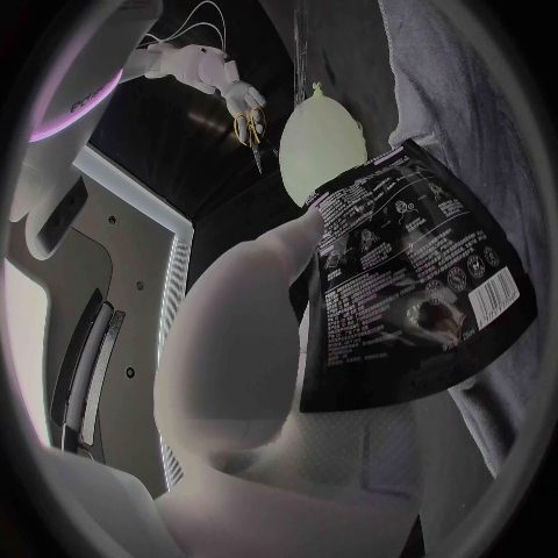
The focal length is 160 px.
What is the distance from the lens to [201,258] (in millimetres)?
1435

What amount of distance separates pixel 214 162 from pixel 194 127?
1.031 ft

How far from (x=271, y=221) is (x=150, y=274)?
1.203m

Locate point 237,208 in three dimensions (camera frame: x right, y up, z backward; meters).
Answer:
(-0.368, 0.469, -1.282)

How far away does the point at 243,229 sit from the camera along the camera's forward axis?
1.174 meters

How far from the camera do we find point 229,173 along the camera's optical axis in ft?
4.342

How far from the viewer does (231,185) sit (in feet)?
4.520

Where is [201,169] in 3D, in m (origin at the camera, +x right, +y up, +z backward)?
(-0.720, 0.787, -1.220)

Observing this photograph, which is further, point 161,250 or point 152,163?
point 161,250

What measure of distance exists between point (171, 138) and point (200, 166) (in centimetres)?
33.5

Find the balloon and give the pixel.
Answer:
[320,145]

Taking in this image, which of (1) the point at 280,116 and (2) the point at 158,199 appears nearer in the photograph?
(1) the point at 280,116

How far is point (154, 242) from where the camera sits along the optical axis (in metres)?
1.265

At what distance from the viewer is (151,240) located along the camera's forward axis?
1.241m

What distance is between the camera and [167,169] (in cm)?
111.4

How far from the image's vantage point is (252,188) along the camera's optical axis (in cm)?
123.4

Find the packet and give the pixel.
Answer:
(407, 279)

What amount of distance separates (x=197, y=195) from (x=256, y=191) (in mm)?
720

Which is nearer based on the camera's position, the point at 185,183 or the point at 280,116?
the point at 280,116
